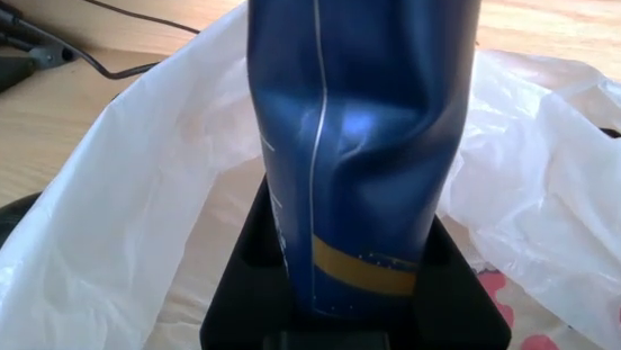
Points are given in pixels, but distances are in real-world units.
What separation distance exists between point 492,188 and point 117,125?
16.9 cm

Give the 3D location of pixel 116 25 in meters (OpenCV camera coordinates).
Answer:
(-0.214, -0.165, 0.402)

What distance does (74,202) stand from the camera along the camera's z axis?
101 millimetres

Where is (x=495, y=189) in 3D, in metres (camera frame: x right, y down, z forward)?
(0.093, 0.008, 0.187)

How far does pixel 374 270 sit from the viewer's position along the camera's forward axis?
0.204ft

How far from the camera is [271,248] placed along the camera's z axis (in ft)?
0.275

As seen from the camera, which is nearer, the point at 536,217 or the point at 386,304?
the point at 386,304

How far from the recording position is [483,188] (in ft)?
0.620

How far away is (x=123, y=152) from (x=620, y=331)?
20.6 centimetres

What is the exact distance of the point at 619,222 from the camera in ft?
0.527

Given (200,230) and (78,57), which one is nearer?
(200,230)

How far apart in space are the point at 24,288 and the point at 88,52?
40.9 centimetres

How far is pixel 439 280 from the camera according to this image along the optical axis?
0.254ft

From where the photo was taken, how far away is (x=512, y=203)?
183mm

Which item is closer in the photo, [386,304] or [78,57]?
[386,304]

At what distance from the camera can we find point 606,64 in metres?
0.308

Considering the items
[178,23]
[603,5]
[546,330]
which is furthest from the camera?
[178,23]

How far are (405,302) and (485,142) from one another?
0.146 meters

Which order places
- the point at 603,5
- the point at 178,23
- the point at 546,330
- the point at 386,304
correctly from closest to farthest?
the point at 386,304
the point at 546,330
the point at 603,5
the point at 178,23

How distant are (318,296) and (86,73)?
40.9 centimetres

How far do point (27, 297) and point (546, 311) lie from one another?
19.7cm

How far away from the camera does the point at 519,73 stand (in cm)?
19.0

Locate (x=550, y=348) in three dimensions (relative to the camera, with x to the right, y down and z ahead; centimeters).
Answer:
(10.3, 7.5, 16.1)
